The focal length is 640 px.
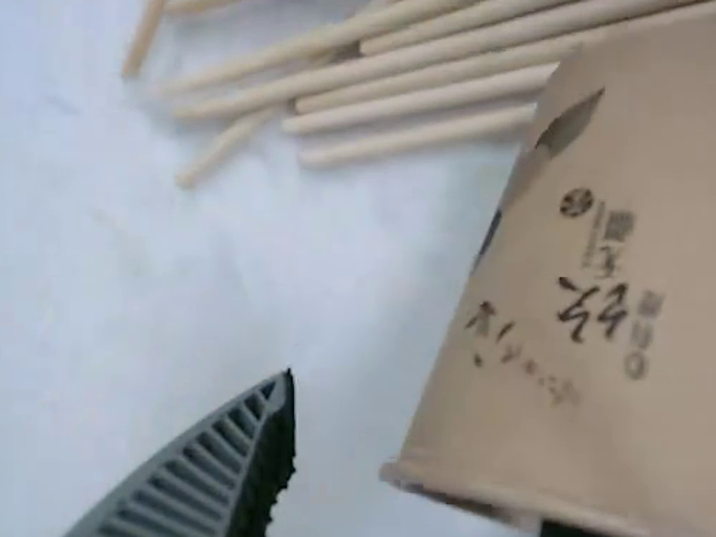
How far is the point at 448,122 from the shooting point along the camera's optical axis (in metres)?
0.164

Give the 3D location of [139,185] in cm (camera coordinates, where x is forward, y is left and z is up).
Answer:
(20.2, 7.0, 2.7)

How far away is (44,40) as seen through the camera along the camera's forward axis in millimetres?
203

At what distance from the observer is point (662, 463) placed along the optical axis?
0.252 ft

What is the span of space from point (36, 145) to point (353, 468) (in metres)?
0.149

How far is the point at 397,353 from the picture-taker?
18.6 cm

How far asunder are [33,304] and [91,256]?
0.035m

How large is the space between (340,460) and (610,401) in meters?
0.132

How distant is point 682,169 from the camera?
95mm

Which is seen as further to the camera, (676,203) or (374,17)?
(374,17)

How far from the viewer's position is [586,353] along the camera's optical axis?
0.086 meters

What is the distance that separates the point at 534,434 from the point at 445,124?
0.098 metres

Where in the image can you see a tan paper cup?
(617, 293)

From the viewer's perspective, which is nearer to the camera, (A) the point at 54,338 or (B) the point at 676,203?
(B) the point at 676,203

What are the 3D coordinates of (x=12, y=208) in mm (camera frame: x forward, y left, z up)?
(222, 122, 21)

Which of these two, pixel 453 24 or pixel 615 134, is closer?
pixel 615 134

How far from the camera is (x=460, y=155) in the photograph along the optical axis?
168 mm

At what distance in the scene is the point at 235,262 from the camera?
0.644 feet
